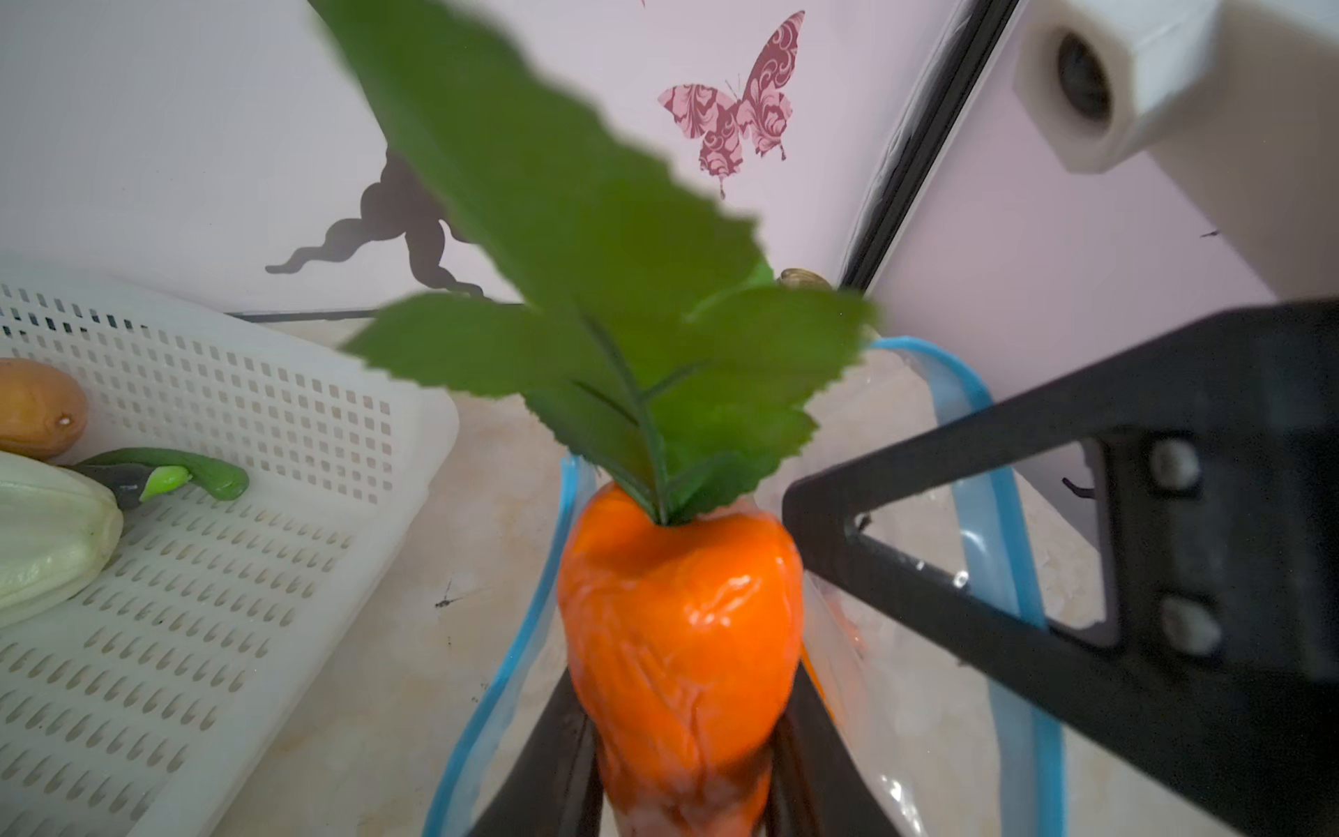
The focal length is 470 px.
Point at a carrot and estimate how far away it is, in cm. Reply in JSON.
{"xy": [681, 602], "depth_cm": 6.1}
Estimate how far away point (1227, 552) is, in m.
0.064
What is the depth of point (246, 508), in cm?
30.3
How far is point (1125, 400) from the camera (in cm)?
7.1
